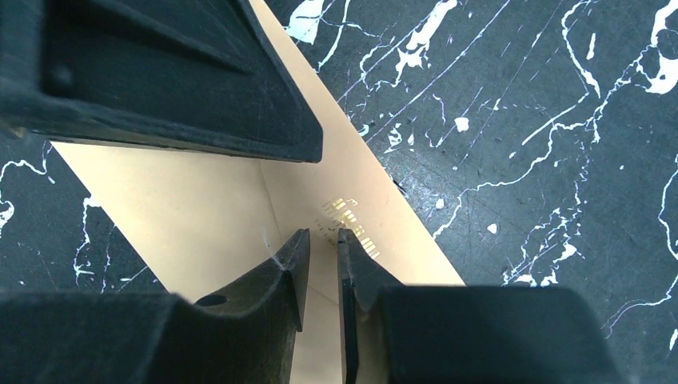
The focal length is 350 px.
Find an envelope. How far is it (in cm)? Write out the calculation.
Position in the image: (205, 210)
Edge pixels: (164, 286), (363, 141)
Apparent size = sqrt((363 - 164)**2 + (286 - 141)**2) = 246 px
Physical size ~ 10.8 cm
Depth = focal length * physical size / apparent size = 350 * 10.8 / 246 = 15.4 cm
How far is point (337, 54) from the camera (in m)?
0.147
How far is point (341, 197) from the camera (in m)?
0.150
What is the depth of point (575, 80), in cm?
15.0
